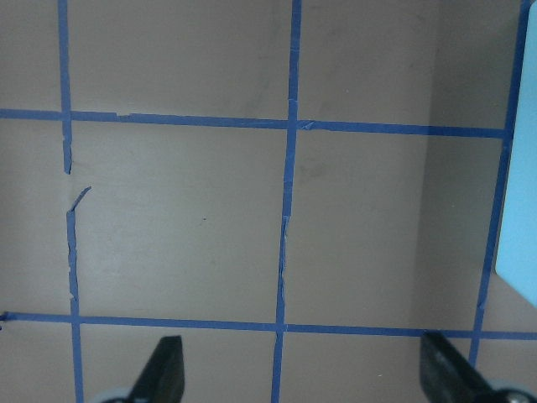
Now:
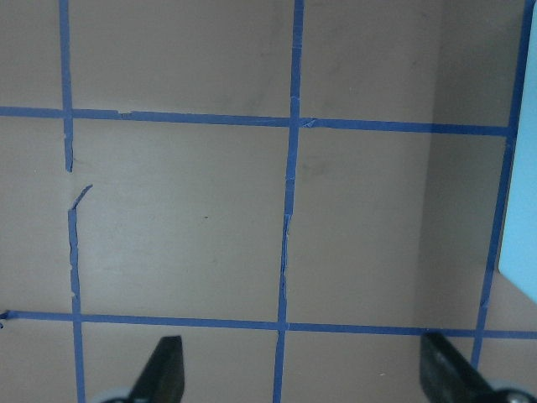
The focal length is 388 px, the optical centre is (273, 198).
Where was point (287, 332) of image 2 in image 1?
[285, 333]
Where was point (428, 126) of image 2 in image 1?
[425, 128]
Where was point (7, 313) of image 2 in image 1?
[6, 315]
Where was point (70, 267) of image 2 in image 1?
[69, 269]
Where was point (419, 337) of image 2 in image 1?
[418, 337]
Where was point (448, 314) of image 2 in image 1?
[445, 315]
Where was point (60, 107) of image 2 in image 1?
[59, 110]
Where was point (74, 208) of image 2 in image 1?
[72, 210]
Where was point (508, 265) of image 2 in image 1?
[505, 266]
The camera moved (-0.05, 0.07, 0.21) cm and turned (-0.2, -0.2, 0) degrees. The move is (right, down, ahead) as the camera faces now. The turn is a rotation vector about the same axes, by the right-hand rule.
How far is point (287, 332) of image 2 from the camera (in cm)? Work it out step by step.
Same point in image 1: (285, 333)
Lens distortion: small
Without the rotation = (285, 333) rotated by (0.2, 0.2, 0) degrees = (286, 331)
Parallax in x = 286 - 287 = -1 px, too small to triangulate
Depth ≈ 47.2 cm
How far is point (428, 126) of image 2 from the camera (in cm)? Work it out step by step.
Same point in image 1: (425, 128)
Lens distortion: small
Without the rotation = (425, 128) rotated by (0.2, 0.2, 0) degrees = (427, 127)
Parallax in x = 427 - 428 = -1 px, too small to triangulate
Depth ≈ 42.4 cm
